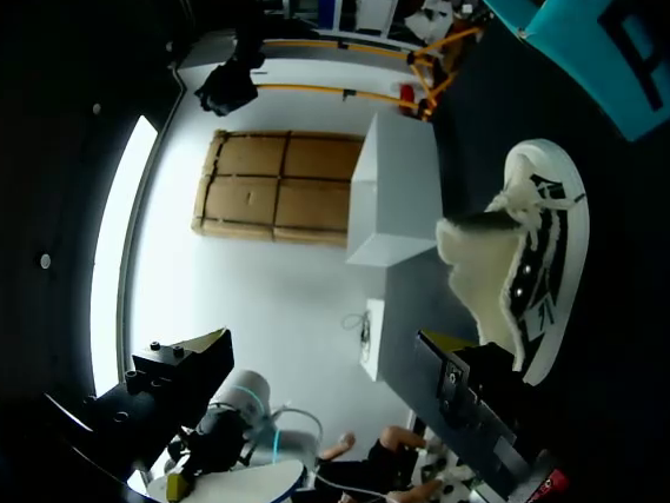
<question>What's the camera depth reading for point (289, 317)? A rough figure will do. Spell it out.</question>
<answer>one hundred sixty centimetres</answer>
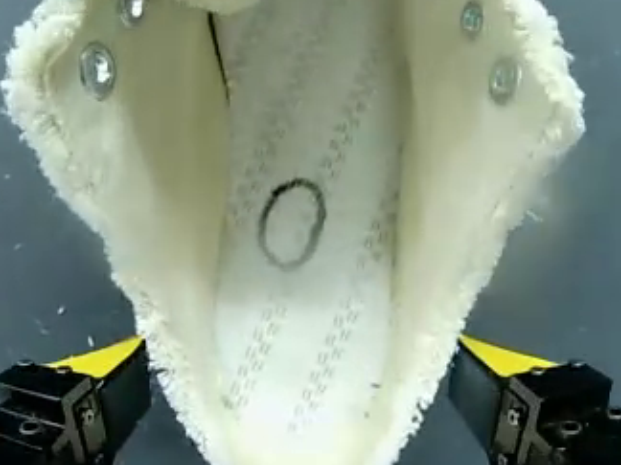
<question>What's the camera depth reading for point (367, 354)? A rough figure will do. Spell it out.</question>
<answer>fourteen centimetres</answer>
